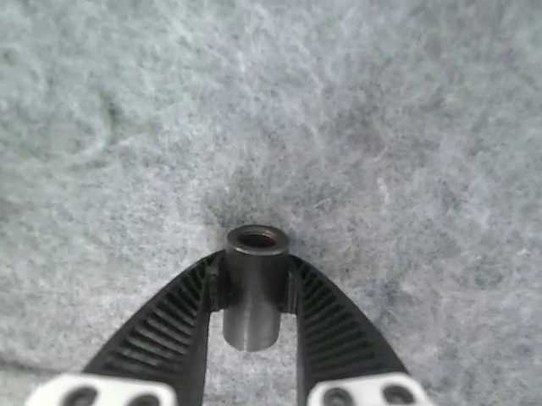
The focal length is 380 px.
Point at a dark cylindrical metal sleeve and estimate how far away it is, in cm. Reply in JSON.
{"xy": [257, 257], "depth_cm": 10.3}
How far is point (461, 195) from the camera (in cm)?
11.4
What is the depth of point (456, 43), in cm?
10.2
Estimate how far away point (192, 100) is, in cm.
10.7
